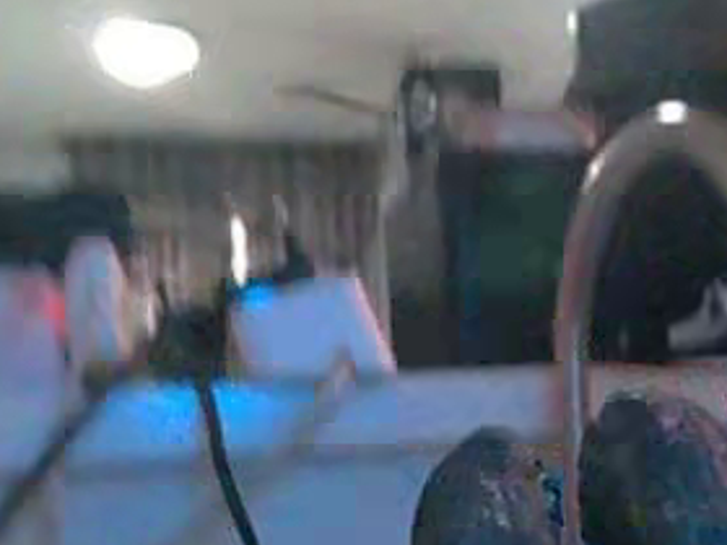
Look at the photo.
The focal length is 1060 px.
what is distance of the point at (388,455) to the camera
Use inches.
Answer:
~21.2 inches
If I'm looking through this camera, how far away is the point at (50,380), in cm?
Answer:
~53.0 centimetres
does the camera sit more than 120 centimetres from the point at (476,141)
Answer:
no
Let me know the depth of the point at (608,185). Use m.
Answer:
~0.466 metres
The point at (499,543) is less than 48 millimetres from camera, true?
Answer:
no
